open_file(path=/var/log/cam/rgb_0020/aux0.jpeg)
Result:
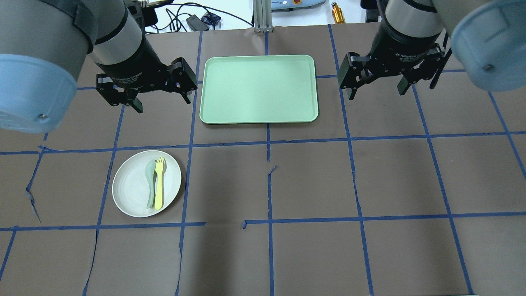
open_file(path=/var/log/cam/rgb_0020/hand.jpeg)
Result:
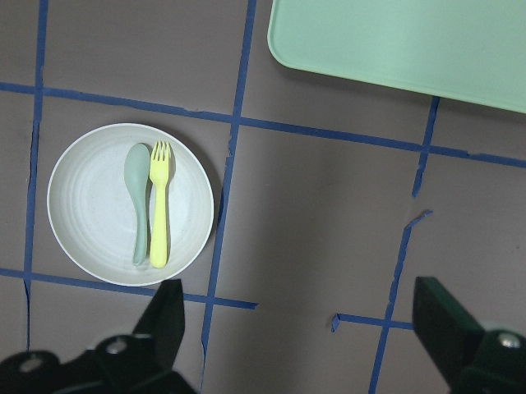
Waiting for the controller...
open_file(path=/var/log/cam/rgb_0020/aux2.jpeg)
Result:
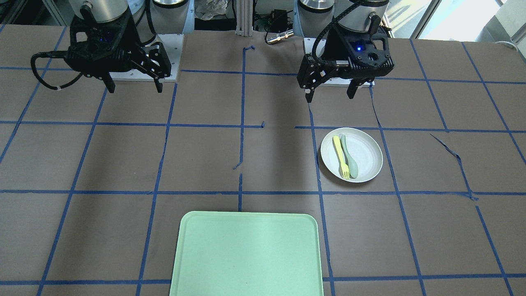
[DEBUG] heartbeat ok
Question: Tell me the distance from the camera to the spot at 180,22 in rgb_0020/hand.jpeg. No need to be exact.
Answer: ~18 inches

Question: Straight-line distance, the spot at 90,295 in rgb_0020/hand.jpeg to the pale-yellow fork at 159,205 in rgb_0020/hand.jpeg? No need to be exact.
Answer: ~6 inches

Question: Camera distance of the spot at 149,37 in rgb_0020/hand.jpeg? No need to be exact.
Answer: ~18 inches

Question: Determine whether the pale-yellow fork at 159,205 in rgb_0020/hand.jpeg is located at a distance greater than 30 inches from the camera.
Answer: no

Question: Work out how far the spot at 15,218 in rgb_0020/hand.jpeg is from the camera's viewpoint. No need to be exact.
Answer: ~19 inches

